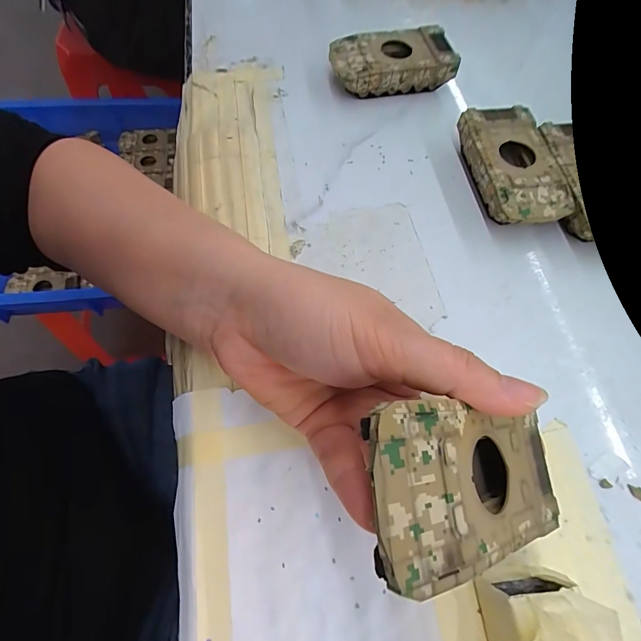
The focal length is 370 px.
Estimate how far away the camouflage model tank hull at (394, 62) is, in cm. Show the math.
Edge pixels: (332, 70), (460, 56)
Real size ≈ 10.4 cm
Size in the image = √((460 − 332)² + (70 − 56)²) = 129 px
Distance from the camera = focal length × real size / size in the image = 370 × 10.4 / 129 = 29.8 cm
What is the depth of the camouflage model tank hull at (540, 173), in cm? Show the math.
Edge pixels: (490, 110), (537, 223)
Real size ≈ 8.5 cm
Size in the image = √((537 − 490)² + (223 − 110)²) = 122 px
Distance from the camera = focal length × real size / size in the image = 370 × 8.5 / 122 = 25.8 cm
